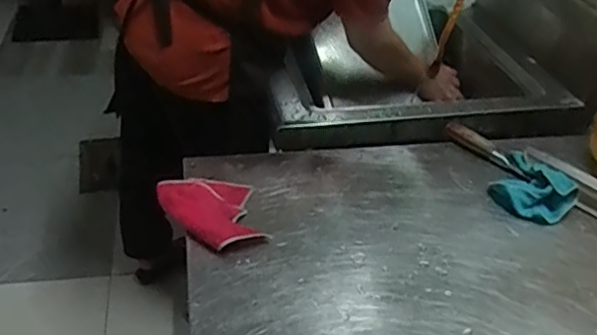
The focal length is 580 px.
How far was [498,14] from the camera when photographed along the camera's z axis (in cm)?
135.6

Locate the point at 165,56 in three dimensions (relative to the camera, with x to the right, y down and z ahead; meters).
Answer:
(-0.258, -0.216, 1.138)

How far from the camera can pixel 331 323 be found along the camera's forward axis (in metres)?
0.69

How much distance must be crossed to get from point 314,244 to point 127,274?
108.6cm

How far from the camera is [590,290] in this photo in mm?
758

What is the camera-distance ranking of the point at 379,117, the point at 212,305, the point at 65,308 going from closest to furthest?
1. the point at 212,305
2. the point at 379,117
3. the point at 65,308

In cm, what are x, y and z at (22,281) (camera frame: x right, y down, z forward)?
(-81.7, 33.7, 172.8)

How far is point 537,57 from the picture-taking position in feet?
4.05

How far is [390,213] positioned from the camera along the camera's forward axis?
85.4 cm

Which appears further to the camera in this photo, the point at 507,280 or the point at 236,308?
the point at 507,280

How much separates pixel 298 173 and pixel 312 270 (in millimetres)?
205

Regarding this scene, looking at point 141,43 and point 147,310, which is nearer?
point 141,43

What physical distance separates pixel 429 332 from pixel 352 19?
2.120 ft

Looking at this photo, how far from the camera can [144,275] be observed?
1689mm

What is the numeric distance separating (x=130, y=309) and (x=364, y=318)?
1045 millimetres

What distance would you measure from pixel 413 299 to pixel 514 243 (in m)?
0.19

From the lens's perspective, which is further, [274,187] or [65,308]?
[65,308]

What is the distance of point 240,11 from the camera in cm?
103.9

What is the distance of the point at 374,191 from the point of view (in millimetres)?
887

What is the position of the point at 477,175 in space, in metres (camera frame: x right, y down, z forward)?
(0.285, 0.013, 0.930)

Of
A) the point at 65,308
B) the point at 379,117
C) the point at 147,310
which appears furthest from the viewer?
the point at 65,308

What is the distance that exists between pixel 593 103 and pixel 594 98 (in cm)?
1.1

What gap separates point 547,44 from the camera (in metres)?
1.22
